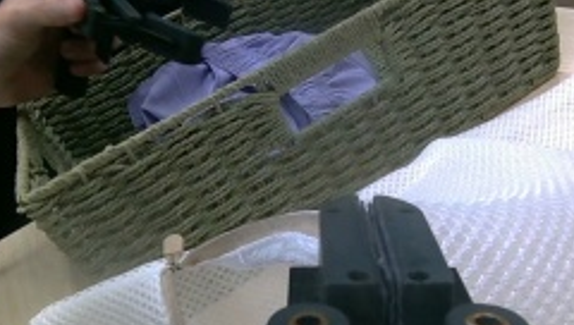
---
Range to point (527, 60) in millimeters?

384 millimeters

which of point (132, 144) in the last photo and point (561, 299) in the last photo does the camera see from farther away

point (132, 144) in the last photo

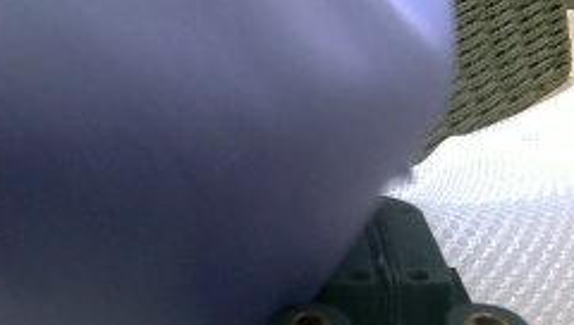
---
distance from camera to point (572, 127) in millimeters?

336 millimeters

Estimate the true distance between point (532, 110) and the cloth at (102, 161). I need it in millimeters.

361 millimeters

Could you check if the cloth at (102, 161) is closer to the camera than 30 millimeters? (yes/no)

no

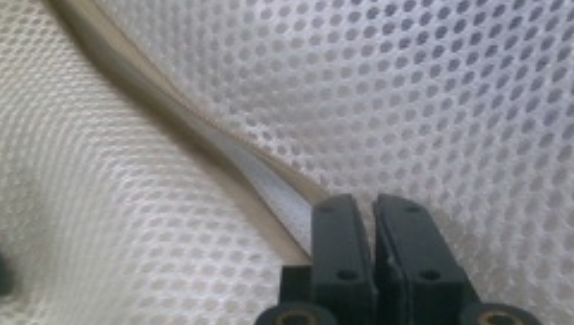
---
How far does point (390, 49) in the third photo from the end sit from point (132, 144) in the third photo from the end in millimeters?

171 millimeters

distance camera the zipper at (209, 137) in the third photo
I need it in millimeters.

130 millimeters

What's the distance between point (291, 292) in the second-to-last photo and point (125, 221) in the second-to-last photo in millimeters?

28 millimeters

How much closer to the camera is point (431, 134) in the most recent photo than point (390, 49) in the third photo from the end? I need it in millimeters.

242 millimeters

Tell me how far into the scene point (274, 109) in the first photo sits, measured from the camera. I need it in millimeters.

319 millimeters

